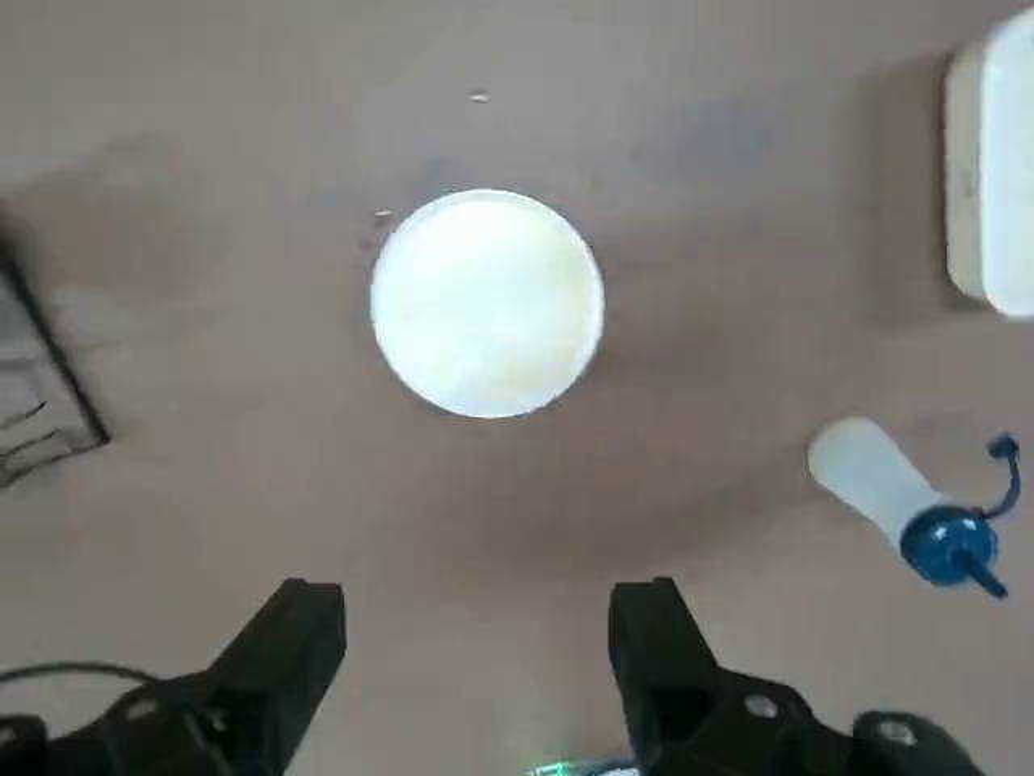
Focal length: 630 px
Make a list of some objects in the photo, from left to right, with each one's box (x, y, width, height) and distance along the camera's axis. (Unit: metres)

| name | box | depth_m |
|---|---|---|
| white plastic container | [370, 189, 234, 230] | 0.516 |
| clear bottle with blue cap | [809, 417, 212, 181] | 0.400 |
| white plastic container | [945, 10, 89, 308] | 0.404 |

